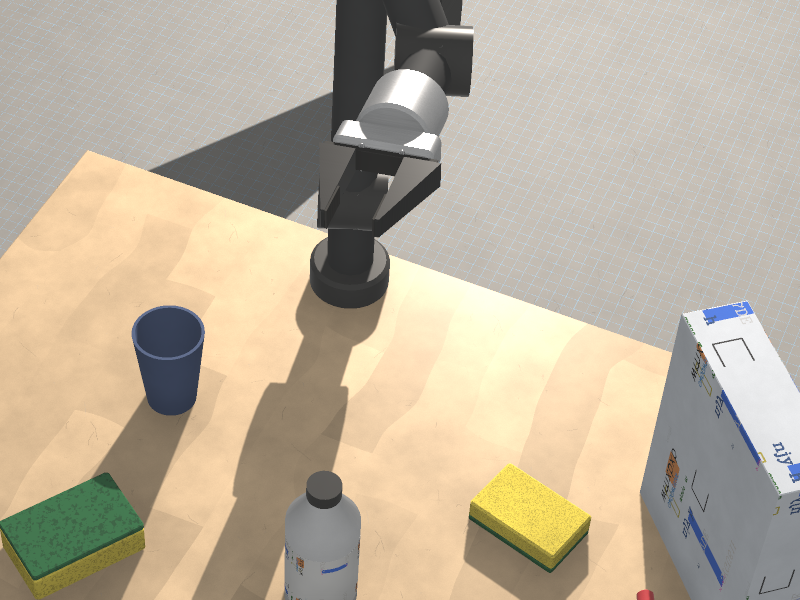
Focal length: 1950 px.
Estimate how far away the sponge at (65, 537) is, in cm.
169.7
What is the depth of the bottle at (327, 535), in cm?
163.4
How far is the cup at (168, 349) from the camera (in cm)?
189.7
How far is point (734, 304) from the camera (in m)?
1.65
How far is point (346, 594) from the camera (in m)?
1.70
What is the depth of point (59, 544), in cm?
171.4
